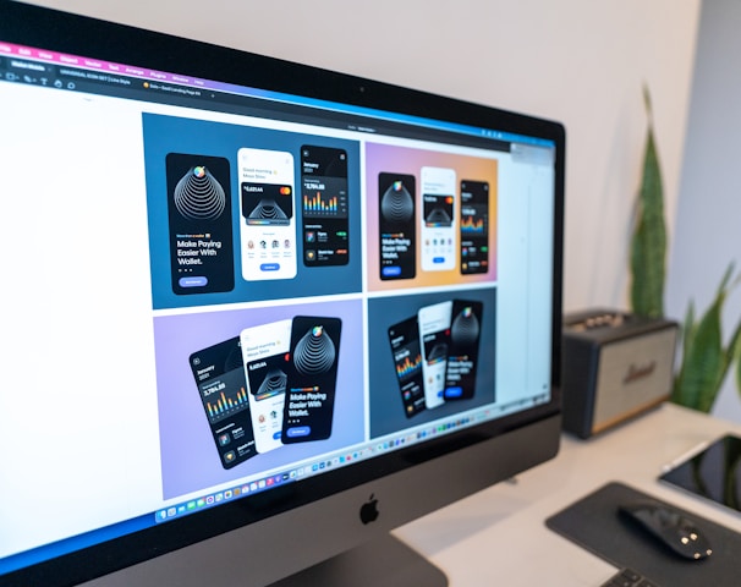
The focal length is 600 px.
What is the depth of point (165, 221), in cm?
39.4
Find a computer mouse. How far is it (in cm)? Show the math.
Pixel: (670, 528)
Edges: (627, 503), (712, 553)
Size in pixels = √((712 − 627)² + (553 − 503)²) = 99 px
Real size ≈ 9.4 cm
Distance from the camera = focal length × real size / size in pixels = 600 × 9.4 / 99 = 57.0 cm
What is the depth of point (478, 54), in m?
0.79
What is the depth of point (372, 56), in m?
0.69
